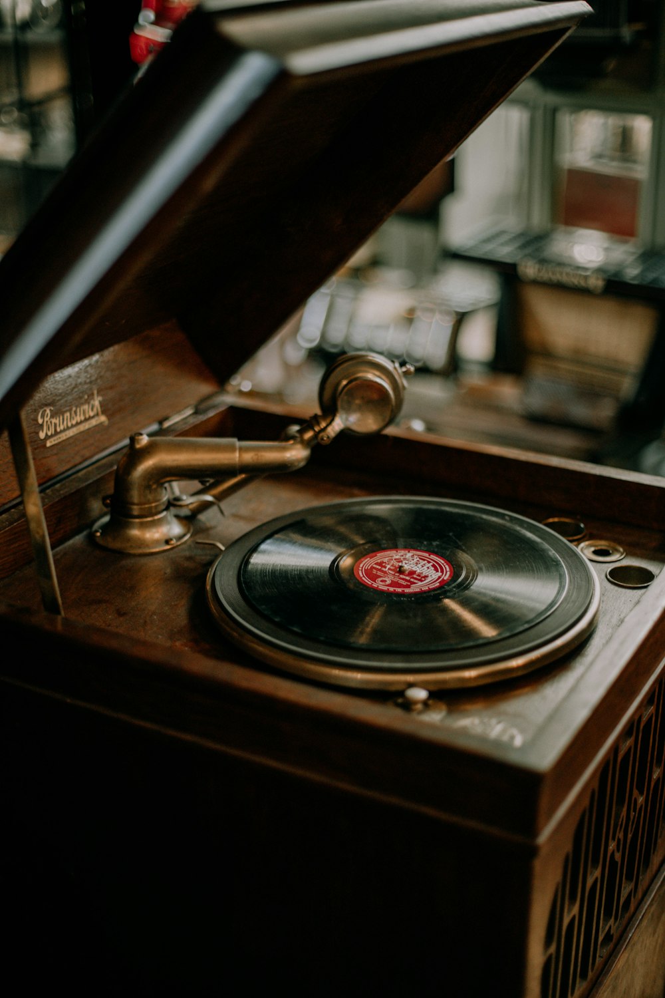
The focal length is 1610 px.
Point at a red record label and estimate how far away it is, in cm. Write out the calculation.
Position in the image: (403, 571)
Endpoints: (353, 569), (451, 572)
Size in pixels = √((451 − 353)² + (572 − 569)²) = 98 px
True size ≈ 7.9 cm
Depth = focal length × true size / size in pixels = 1610 × 7.9 / 98 = 129.8 cm
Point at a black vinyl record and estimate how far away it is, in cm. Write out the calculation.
Position in the image: (403, 593)
Endpoints: (209, 590), (597, 596)
Size in pixels = √((597 − 209)² + (596 − 590)²) = 388 px
True size ≈ 30.3 cm
Depth = focal length × true size / size in pixels = 1610 × 30.3 / 388 = 125.7 cm
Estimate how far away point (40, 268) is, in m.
1.052
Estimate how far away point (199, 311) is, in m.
1.541
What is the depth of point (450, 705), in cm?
114.9
